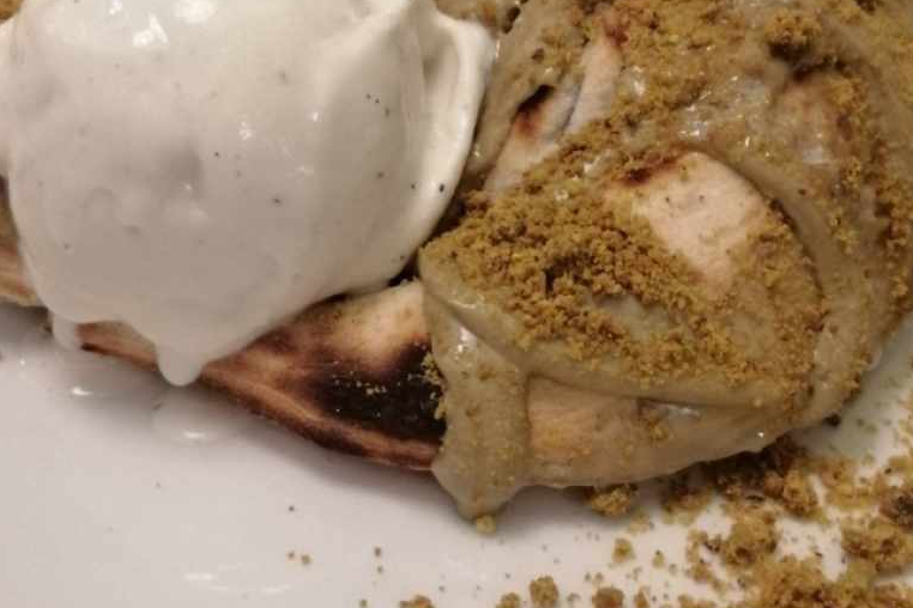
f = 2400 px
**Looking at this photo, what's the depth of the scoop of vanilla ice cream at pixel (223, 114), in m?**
0.289 meters.

